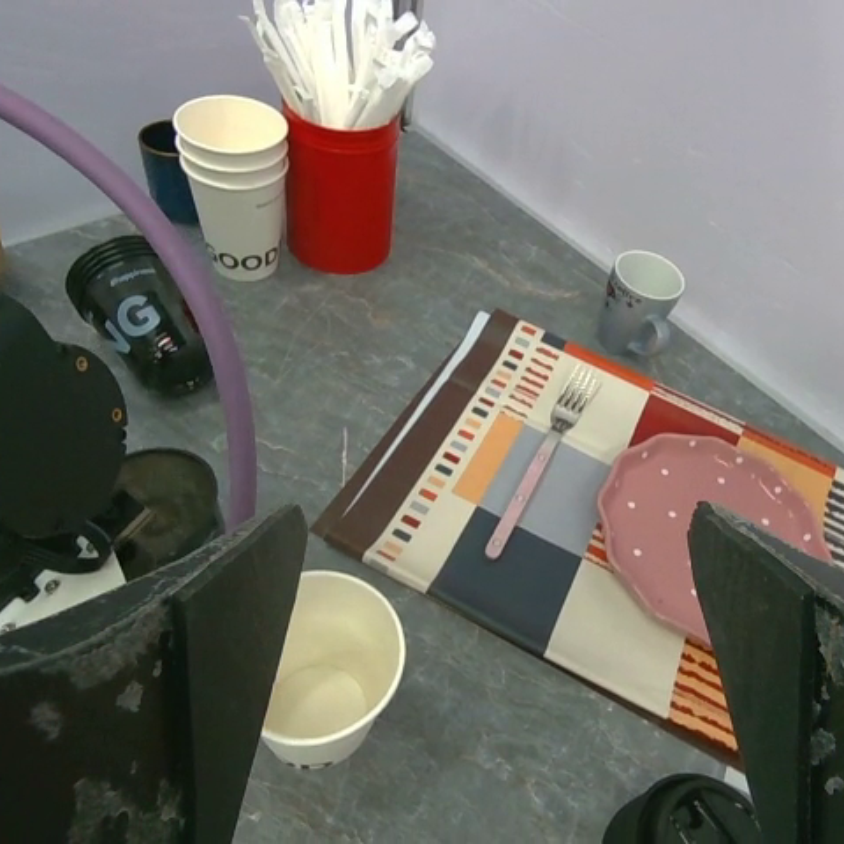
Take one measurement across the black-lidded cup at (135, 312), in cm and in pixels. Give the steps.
Actual size ≈ 12.7 cm
Edge pixels: (94, 249), (188, 391)
Size in pixels = sqrt((188 - 94)^2 + (391 - 249)^2) = 170 px
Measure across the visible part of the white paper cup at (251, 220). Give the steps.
Actual size ≈ 7.2 cm
Edge pixels: (200, 218), (284, 222)
Size in pixels = sqrt((284 - 200)^2 + (222 - 218)^2) = 84 px
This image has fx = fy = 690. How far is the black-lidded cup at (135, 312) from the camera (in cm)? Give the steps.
Distance = focal length * actual size / size in pixels = 690 * 12.7 / 170 = 51.5 cm
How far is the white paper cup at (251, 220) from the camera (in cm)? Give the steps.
Distance = focal length * actual size / size in pixels = 690 * 7.2 / 84 = 59.1 cm
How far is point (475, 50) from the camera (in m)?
0.81
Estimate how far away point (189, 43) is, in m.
0.69
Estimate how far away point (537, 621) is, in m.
0.49
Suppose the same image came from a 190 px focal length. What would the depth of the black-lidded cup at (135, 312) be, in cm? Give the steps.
Distance = focal length * actual size / size in pixels = 190 * 12.7 / 170 = 14.2 cm
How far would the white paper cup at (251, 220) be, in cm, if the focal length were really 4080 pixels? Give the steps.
Distance = focal length * actual size / size in pixels = 4080 * 7.2 / 84 = 349.7 cm
